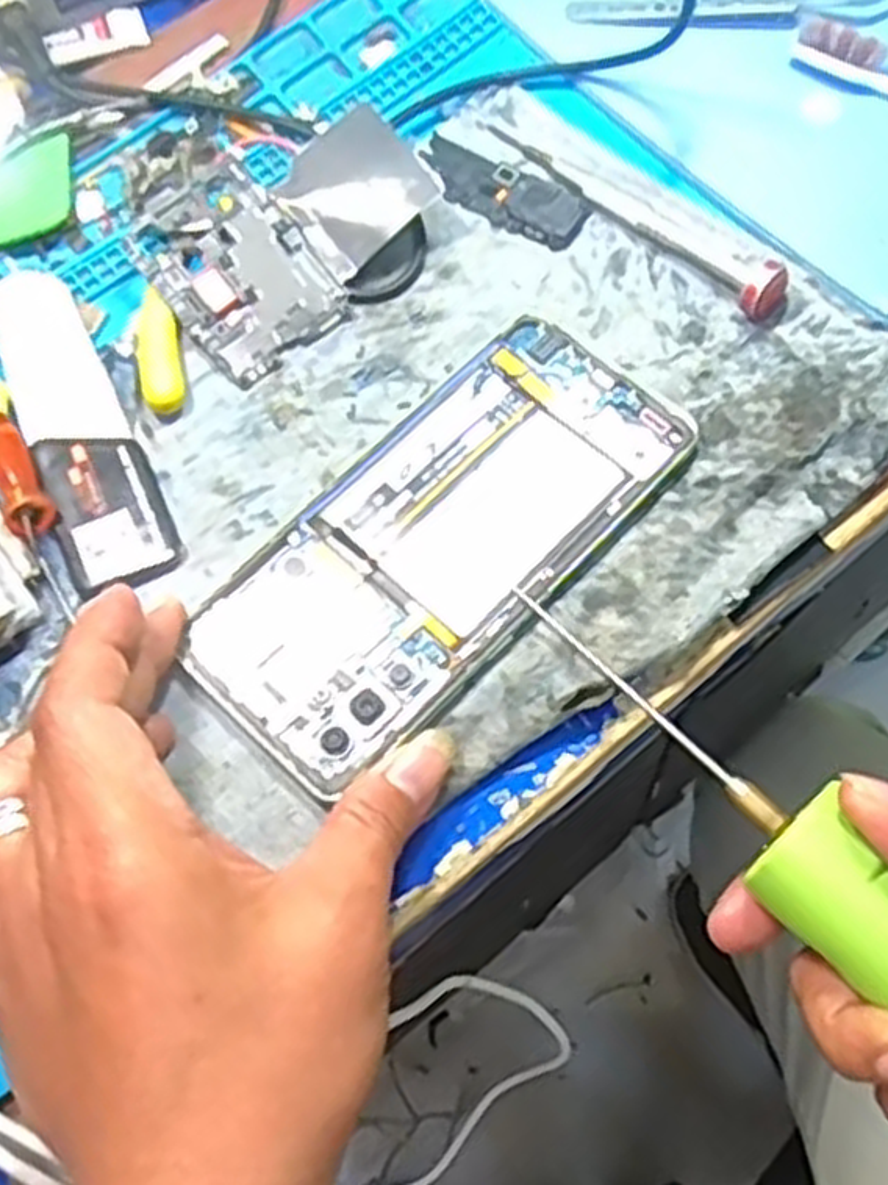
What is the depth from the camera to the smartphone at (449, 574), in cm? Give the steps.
Opposite edges: (613, 367), (249, 734)
Real size parallel to the image plane: about 15.3 cm
Size in pixels = sqrt((613 - 249)^2 + (734 - 367)^2) = 517 px
Focal length: about 1120 px
Depth = focal length * real size / size in pixels = 1120 * 15.3 / 517 = 33.1 cm
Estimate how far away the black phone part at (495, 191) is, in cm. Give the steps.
Opposite edges: (420, 154), (583, 224)
Real size parallel to the image plane: about 6.0 cm
Size in pixels = sqrt((583 - 420)^2 + (224 - 154)^2) = 177 px
Depth = focal length * real size / size in pixels = 1120 * 6.0 / 177 = 38.0 cm
